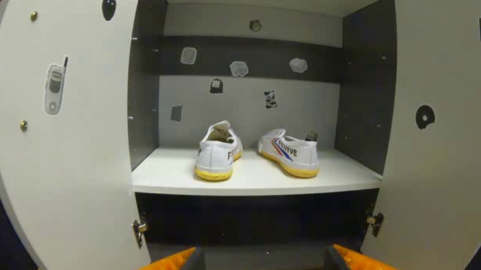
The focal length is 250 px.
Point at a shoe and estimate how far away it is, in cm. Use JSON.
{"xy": [220, 148], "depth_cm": 41.4}
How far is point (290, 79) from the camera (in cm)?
65.0
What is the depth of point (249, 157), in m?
0.573
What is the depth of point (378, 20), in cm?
45.3
